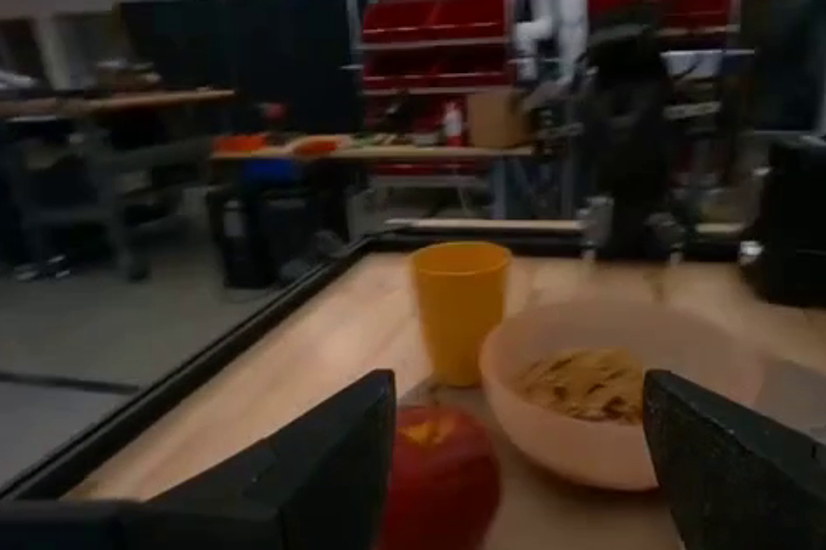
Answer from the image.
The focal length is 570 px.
Question: Would an on-camera flash light the orange cup at <468, 287> more strongly than the red apple at <446, 481>?
Answer: no

Question: If I tell someone to run a cable straight from the camera to one object, which needs less cable, the orange cup at <468, 287> or the red apple at <446, 481>?
Answer: the red apple

